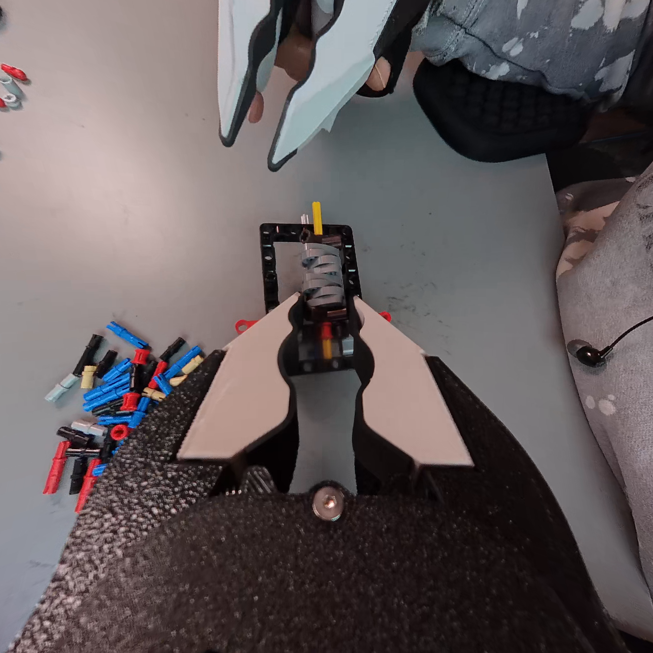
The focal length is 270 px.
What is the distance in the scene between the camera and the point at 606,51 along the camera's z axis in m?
0.227

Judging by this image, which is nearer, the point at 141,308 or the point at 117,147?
the point at 141,308

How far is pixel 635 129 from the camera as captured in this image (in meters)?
1.176

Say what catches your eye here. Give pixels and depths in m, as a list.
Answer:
- grey worm gear (323, 279): 0.135 m
- table (141, 212): 0.184 m

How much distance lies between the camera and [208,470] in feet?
0.199

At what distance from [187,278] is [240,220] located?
56mm

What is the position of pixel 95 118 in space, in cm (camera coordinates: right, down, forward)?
(-16.7, -14.9, 19.7)

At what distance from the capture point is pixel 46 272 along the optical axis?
164 millimetres

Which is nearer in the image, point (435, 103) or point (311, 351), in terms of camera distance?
point (311, 351)

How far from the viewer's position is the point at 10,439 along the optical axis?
0.140 metres

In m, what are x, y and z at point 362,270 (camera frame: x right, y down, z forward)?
(0.026, -0.041, 0.199)

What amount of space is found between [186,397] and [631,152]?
1844mm

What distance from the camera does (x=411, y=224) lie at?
21.7 centimetres

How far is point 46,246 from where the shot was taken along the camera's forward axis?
0.552ft

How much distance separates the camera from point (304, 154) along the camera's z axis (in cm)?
21.9

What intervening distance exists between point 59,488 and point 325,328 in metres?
0.156

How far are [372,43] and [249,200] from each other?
116mm

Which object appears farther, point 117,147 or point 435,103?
point 435,103
